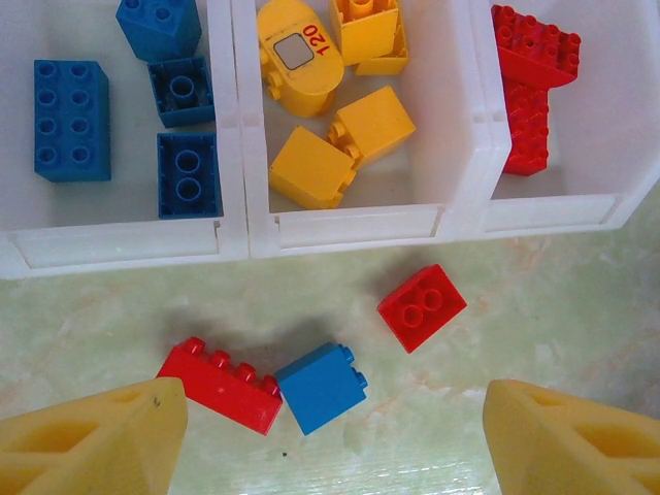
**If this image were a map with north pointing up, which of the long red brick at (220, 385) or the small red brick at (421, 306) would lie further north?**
the small red brick

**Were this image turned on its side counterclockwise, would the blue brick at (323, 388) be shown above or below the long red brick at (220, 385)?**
above

